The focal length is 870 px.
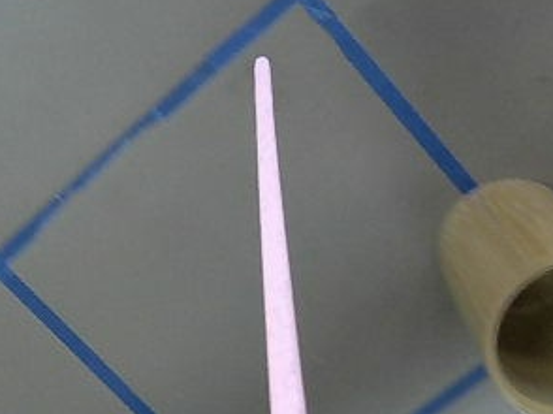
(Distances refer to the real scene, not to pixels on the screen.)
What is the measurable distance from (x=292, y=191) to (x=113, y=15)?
13.8 centimetres

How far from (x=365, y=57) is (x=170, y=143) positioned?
0.118 m

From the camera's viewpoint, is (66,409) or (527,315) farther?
(66,409)

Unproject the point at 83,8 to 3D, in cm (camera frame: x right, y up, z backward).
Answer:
(-10.5, 10.8, -47.1)

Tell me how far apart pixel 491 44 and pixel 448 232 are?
0.103m

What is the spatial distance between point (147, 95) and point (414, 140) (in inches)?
5.91

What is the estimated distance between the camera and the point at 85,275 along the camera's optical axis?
512 millimetres

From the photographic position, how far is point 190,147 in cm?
49.0

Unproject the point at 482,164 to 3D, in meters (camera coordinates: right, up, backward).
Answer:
(0.114, 0.023, -0.488)

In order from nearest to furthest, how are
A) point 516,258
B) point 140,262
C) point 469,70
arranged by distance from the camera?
point 516,258 → point 469,70 → point 140,262

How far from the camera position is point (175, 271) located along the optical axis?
51.0cm

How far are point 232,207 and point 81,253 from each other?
9.4 cm

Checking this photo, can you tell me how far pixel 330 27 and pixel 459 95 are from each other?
80mm

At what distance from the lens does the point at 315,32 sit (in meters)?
0.471

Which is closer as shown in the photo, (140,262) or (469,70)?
(469,70)

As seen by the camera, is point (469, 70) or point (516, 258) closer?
point (516, 258)

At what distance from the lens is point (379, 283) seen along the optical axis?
1.668ft

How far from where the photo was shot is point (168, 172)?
1.620 ft

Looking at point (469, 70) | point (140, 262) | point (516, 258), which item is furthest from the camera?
point (140, 262)

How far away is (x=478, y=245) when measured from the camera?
1.420ft

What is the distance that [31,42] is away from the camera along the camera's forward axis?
476 millimetres

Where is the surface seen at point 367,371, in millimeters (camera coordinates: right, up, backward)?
(55, -99, -524)

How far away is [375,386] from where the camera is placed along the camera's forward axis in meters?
0.526
